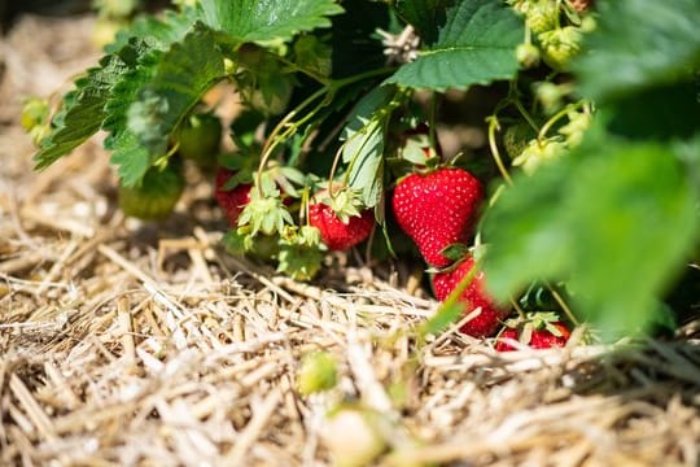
the large green leaf near (598,231) depth value - 35.4cm.
the strawberry with green calyx near (437,210) depth value - 46.5cm.
the strawberry stem near (495,148) depth value - 43.7cm.
the green leaf near (118,112) depth value - 46.7cm.
the large green leaf near (598,231)_width - 6.5cm.
